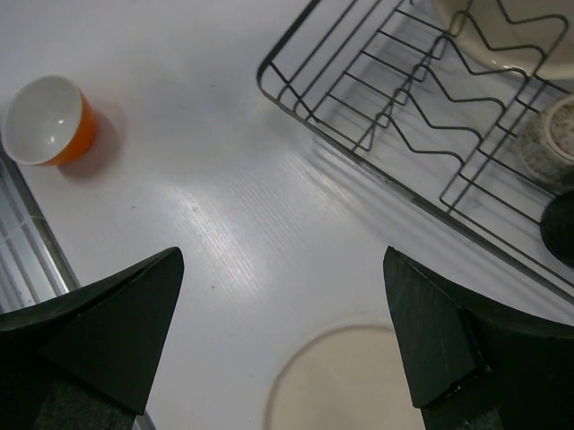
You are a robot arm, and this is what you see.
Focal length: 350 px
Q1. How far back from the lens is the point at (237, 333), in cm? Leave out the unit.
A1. 37.0

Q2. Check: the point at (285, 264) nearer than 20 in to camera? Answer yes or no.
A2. Yes

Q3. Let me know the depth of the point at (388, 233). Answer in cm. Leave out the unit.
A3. 35.5

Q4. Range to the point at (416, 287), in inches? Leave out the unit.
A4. 4.3

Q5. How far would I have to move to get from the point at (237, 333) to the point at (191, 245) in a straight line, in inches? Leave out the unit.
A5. 4.4

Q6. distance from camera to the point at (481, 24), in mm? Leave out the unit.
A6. 325

